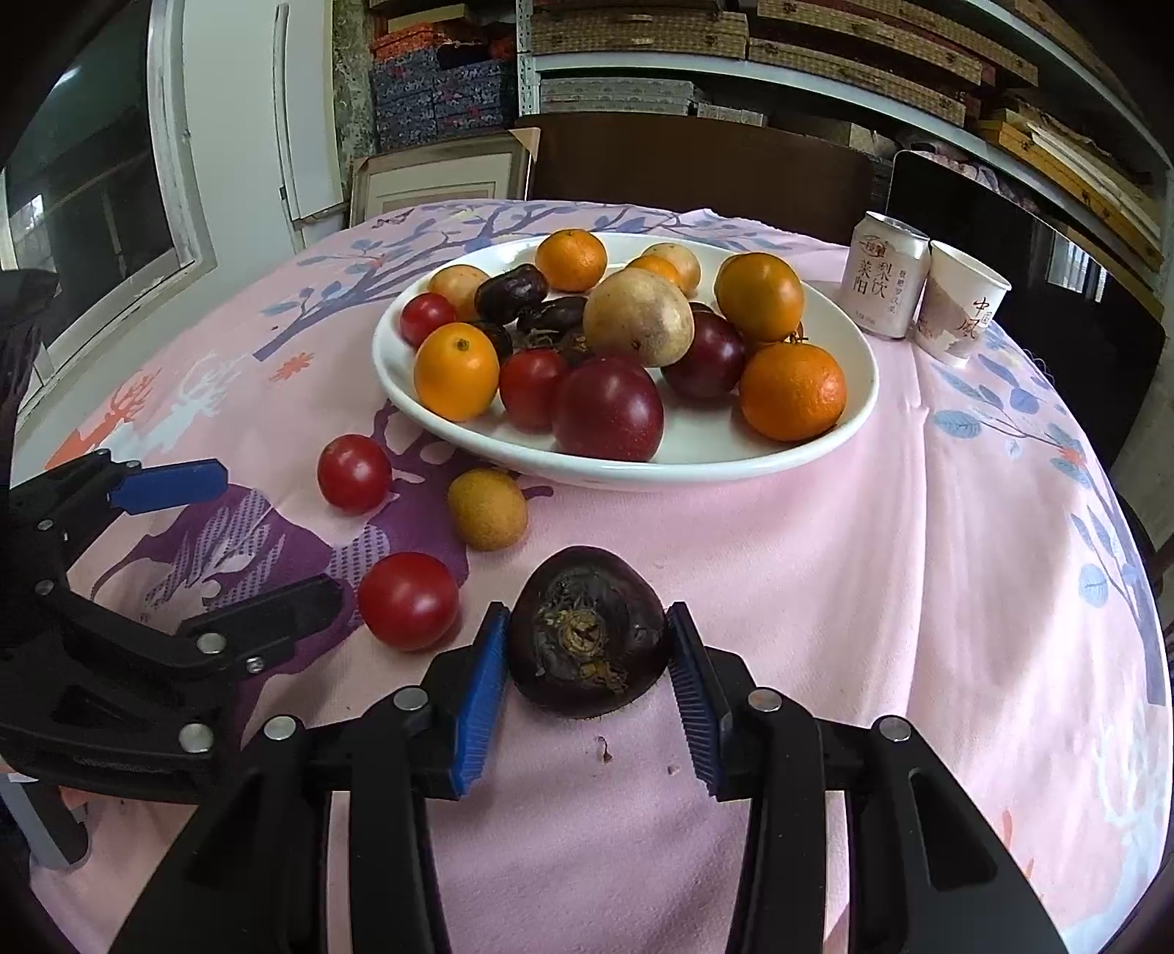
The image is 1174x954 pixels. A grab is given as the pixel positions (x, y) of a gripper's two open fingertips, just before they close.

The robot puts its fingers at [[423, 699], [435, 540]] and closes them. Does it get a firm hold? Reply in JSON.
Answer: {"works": true}

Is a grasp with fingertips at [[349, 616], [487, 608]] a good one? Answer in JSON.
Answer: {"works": false, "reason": "blocked"}

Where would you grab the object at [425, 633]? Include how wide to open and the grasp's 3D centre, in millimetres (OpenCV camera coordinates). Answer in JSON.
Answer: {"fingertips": [[397, 684], [432, 551]], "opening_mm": 47, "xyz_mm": [-54, 35, 130]}

